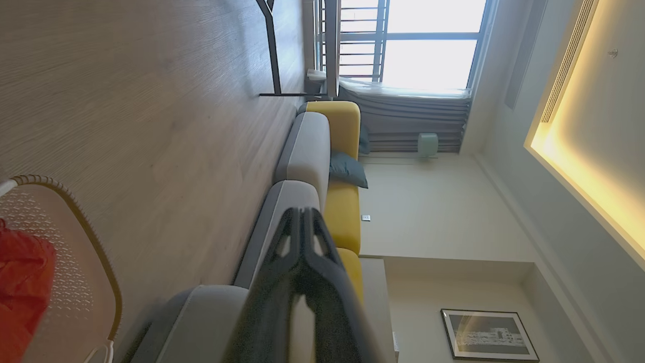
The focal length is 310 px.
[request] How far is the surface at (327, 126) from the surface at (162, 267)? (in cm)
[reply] 214
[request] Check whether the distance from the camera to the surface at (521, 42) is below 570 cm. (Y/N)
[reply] Y
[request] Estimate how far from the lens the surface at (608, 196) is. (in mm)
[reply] 2186
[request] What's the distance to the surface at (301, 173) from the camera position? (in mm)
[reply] 2062
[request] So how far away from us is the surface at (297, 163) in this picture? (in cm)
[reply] 210
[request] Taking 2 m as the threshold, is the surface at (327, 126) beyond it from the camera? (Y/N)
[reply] Y
